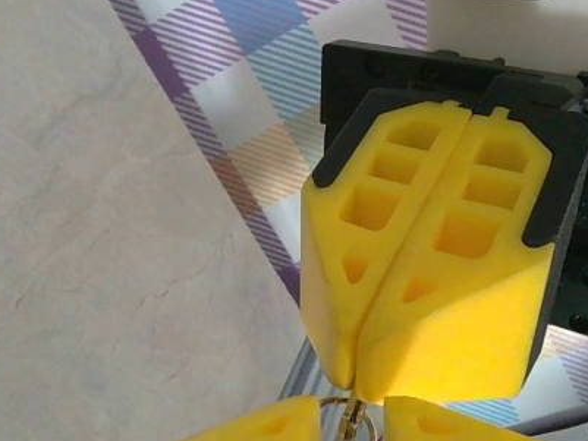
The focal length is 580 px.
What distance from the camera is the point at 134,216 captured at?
54.0 cm

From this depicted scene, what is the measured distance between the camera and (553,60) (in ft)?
0.49

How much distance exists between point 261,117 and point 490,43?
22.79 inches

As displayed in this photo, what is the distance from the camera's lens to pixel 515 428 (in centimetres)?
80.7

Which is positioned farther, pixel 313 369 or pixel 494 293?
pixel 313 369

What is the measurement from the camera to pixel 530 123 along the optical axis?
120 millimetres

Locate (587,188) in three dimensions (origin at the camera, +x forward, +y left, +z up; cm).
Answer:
(14.1, -7.5, 0.8)

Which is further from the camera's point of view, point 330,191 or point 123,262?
point 123,262

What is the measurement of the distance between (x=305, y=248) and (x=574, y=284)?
0.264ft

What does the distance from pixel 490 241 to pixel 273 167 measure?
0.65m

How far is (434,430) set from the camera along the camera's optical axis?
0.254 ft

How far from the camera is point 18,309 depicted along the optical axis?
410mm

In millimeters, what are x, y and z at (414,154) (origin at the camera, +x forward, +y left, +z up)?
(120, -25, 14)

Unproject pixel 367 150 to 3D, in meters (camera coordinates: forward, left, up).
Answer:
(0.122, -0.016, 0.015)

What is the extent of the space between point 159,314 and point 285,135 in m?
0.29

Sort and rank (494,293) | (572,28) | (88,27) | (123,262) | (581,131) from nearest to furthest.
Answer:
(494,293) < (581,131) < (572,28) < (123,262) < (88,27)

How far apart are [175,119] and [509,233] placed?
0.59 metres

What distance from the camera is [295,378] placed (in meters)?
0.66

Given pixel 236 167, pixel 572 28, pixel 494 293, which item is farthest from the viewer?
pixel 236 167

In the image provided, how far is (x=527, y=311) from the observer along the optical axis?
0.325 ft

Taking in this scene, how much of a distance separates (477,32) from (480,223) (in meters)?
0.07

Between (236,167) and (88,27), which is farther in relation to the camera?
(236,167)

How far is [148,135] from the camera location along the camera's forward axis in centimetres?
60.4
